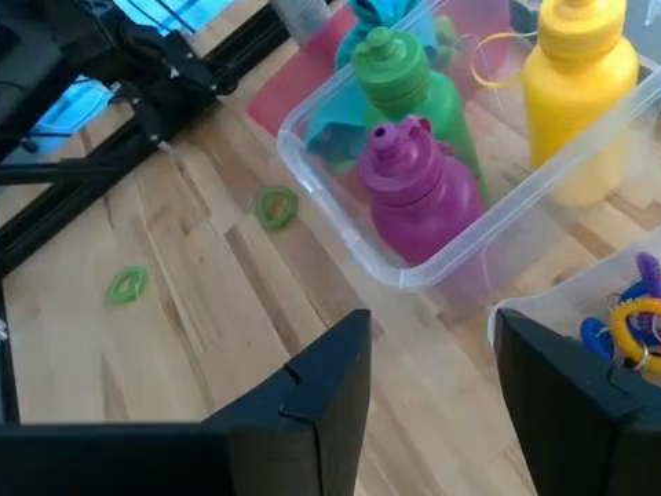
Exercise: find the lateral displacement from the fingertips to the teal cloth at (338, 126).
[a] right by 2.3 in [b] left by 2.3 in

b

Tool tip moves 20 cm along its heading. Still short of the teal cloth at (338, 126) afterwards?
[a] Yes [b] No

a

